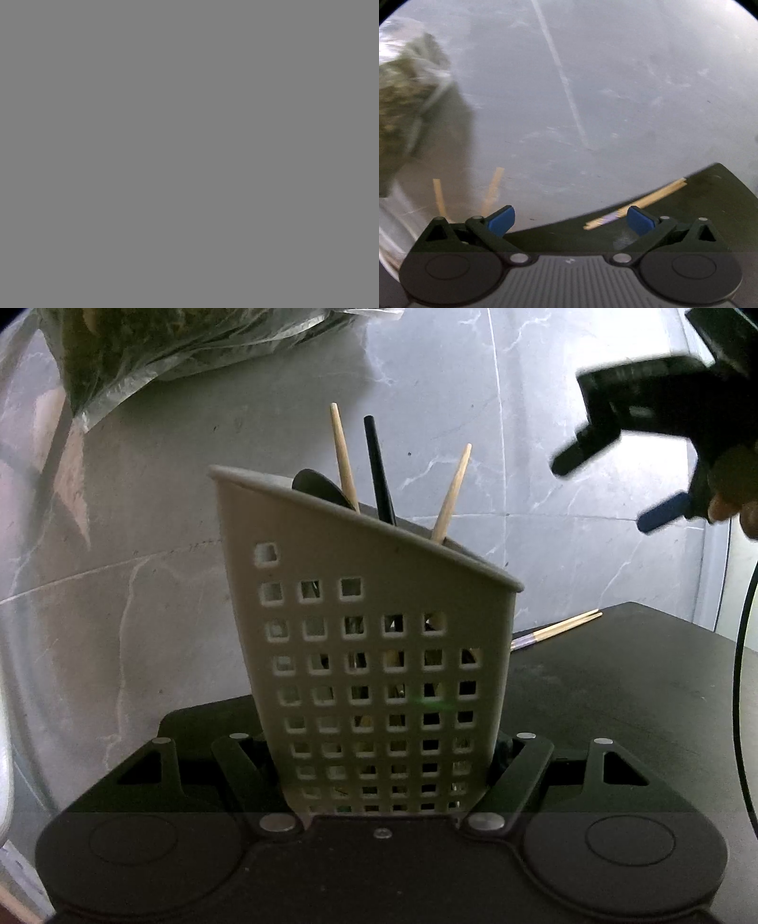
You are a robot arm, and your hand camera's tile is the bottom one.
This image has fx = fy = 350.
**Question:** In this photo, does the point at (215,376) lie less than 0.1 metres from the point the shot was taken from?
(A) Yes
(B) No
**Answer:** B

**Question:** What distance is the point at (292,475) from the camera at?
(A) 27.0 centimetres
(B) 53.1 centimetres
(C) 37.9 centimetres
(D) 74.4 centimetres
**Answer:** A

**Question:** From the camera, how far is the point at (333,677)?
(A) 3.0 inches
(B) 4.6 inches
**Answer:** A

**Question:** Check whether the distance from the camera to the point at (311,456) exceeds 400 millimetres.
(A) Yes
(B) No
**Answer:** B

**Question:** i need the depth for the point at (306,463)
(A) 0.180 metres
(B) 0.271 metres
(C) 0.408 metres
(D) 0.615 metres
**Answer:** B

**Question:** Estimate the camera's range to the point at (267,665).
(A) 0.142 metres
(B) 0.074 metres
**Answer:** B

